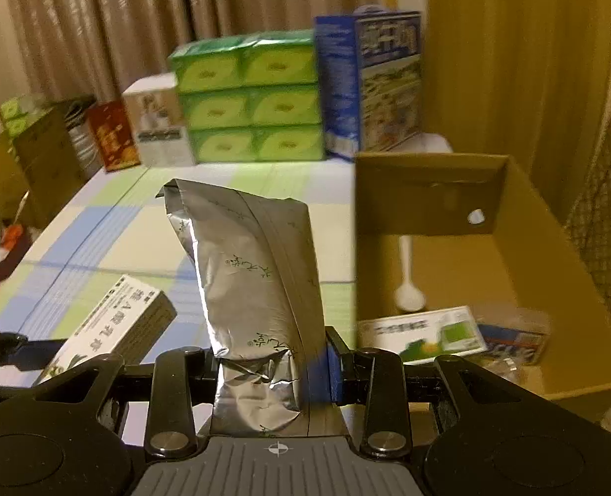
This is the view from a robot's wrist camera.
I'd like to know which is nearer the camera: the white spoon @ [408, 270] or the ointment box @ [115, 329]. the ointment box
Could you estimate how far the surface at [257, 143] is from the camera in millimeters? 692 millimetres
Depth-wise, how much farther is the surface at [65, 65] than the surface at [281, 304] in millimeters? 1342 millimetres
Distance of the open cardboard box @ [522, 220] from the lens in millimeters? 395 millimetres
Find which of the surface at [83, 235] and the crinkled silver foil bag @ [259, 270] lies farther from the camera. the surface at [83, 235]
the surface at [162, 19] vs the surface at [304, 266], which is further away the surface at [162, 19]
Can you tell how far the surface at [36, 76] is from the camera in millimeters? 1452 millimetres
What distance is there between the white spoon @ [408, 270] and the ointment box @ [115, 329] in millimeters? 360 millimetres
